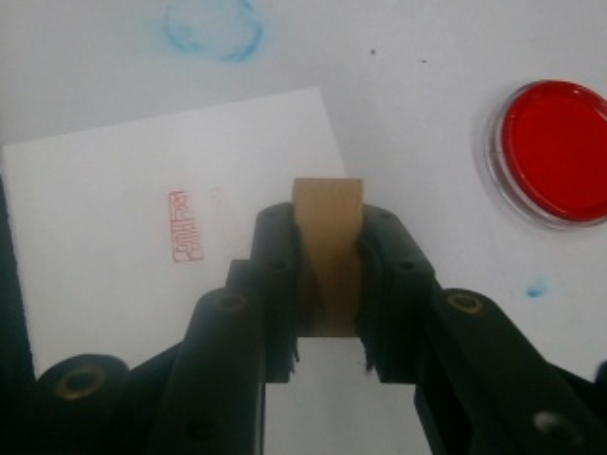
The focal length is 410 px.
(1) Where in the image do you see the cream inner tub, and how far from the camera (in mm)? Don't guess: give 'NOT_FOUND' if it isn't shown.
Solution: NOT_FOUND
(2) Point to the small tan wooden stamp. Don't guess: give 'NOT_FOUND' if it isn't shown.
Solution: 327,272
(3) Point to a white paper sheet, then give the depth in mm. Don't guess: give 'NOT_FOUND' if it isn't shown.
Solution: 114,313, 168 mm
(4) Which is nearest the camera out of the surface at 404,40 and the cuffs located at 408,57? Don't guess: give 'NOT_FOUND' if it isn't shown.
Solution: NOT_FOUND
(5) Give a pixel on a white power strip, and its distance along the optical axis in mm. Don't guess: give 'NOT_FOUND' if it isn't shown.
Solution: NOT_FOUND
